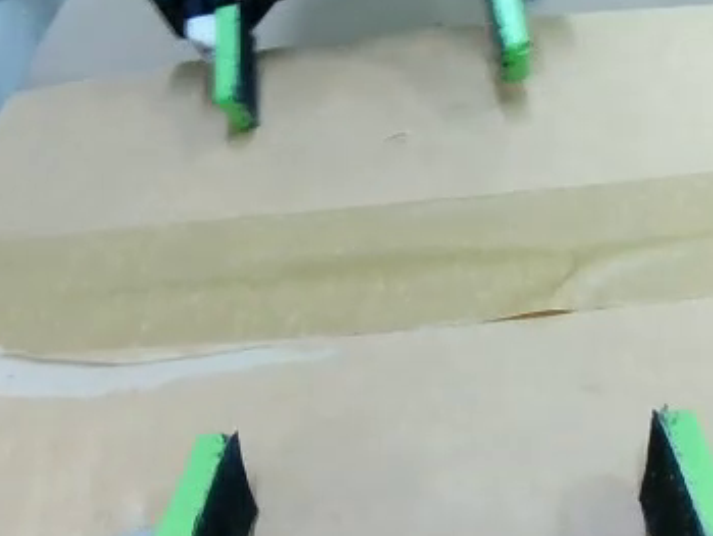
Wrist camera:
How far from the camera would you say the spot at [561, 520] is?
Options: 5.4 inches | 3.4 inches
5.4 inches
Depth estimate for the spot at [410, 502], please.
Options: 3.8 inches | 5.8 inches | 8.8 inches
5.8 inches
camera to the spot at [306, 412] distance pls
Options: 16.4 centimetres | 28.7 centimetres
16.4 centimetres
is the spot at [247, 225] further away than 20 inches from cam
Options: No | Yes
No
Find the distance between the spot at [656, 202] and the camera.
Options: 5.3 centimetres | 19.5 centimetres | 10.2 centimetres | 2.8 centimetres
19.5 centimetres
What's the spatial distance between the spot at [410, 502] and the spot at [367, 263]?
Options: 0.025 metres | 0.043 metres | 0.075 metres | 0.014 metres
0.075 metres
